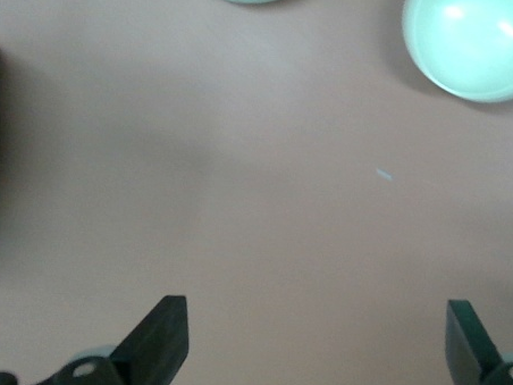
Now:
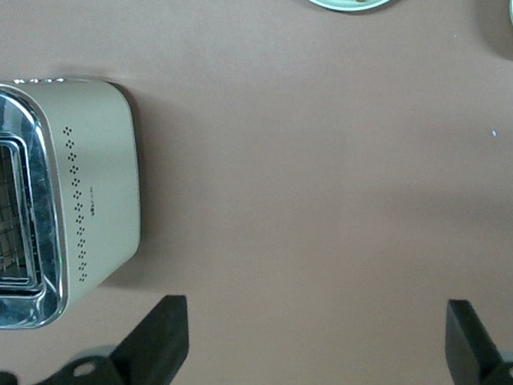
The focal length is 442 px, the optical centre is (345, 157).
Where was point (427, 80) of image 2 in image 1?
[315, 95]
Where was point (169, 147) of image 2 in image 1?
[28, 118]
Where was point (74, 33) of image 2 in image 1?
out of view
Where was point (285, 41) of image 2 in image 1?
[167, 24]
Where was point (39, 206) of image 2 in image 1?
out of view
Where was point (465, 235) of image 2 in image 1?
[333, 292]
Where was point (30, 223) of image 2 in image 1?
out of view
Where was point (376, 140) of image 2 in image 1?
[247, 155]
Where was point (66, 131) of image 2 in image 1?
out of view
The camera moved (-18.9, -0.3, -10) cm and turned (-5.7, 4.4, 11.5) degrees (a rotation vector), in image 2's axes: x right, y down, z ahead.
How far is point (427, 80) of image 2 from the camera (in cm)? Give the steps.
Same point in image 1: (315, 95)
Lens distortion: small
With the camera's turn undone = (315, 95) rotated by (5.7, -4.4, -11.5) degrees = (263, 60)
Disparity in x = 263 - 427 = -164 px
Pixels from centre = 263 - 345 = -82 px
Depth = (focal length * move right - pixels from centre * move ahead) / disparity = (442 * (-18.9) - (-82) * (-10)) / (-164) = (-8353.8 - 820) / (-164) = -9173.8 / (-164) = 55.9 cm
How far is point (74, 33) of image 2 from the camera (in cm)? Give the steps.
Same point in image 1: out of view, so can't triangulate
Depth by eye ≈ 55.9 cm
